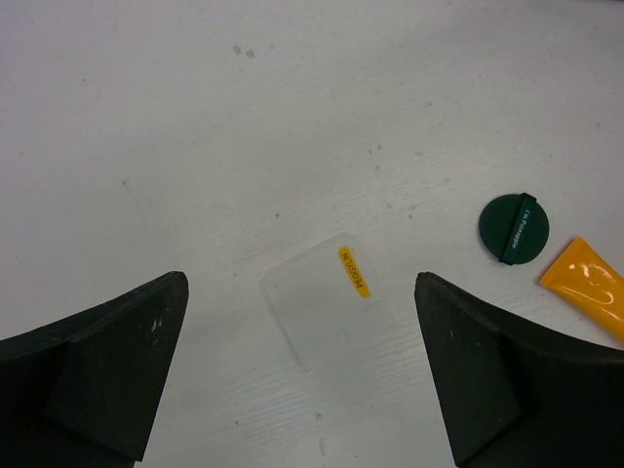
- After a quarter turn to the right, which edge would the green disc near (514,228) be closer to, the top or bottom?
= bottom
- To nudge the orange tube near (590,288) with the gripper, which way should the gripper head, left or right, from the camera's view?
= right
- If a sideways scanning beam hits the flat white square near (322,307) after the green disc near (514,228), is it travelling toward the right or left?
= left
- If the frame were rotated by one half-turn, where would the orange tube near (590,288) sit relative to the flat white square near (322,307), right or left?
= left
